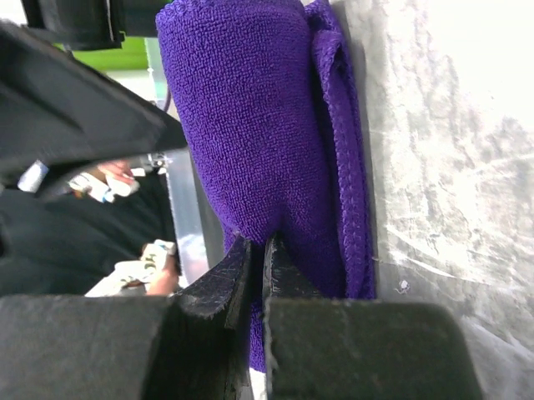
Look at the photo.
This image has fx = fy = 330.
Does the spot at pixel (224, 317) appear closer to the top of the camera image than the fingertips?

no

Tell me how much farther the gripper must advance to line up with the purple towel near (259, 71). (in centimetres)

2.5 cm

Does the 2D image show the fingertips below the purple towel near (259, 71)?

yes

